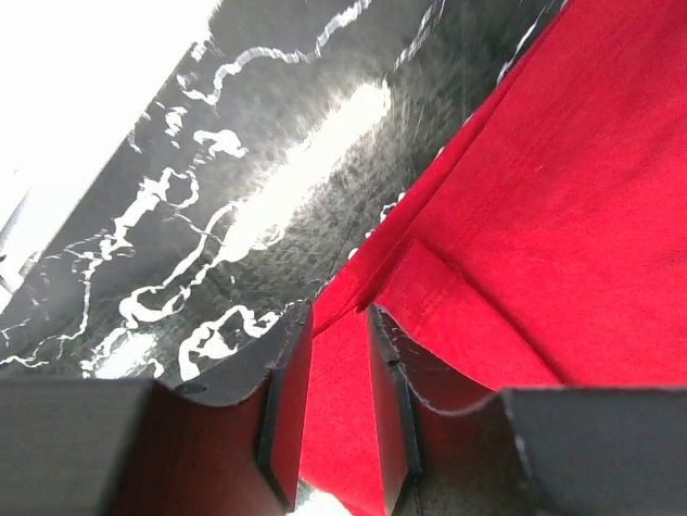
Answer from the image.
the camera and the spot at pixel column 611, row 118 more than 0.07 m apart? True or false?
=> true
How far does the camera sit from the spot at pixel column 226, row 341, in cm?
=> 23 cm
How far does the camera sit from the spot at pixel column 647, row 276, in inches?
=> 7 in
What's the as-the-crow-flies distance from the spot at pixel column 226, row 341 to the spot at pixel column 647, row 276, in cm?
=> 20 cm
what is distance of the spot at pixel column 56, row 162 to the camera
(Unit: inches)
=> 8 in
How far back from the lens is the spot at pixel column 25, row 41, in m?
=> 0.19 m
